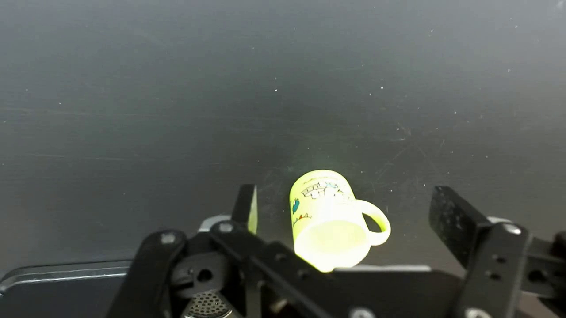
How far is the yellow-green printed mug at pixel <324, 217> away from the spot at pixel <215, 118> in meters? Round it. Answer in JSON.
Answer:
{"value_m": 0.17}
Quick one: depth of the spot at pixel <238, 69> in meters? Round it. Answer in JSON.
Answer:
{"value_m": 0.35}
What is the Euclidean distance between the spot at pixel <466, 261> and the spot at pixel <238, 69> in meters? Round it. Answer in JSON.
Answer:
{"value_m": 0.29}
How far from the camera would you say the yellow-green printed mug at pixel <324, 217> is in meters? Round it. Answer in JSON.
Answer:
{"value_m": 0.34}
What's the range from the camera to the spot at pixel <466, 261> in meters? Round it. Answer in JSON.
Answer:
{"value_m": 0.13}
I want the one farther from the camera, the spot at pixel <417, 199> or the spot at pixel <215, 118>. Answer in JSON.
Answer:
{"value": "spot at pixel <417, 199>"}
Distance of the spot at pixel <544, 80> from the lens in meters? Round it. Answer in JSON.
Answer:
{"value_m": 0.38}
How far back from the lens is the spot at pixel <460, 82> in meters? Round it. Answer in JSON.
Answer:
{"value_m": 0.37}
